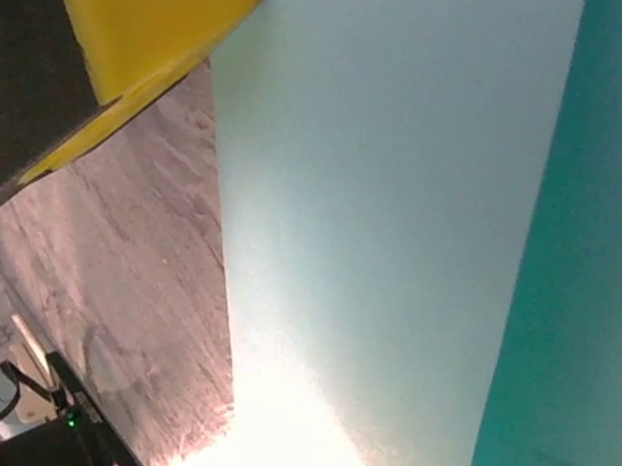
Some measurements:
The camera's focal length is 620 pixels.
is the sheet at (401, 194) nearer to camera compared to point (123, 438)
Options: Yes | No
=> Yes
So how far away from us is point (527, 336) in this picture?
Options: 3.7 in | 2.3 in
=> 3.7 in
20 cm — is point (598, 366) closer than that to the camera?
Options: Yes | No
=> Yes
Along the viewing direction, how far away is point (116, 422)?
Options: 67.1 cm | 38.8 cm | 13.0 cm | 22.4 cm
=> 38.8 cm
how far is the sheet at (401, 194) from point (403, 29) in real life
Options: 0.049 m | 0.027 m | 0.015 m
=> 0.027 m
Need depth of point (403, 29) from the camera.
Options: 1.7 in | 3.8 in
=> 3.8 in
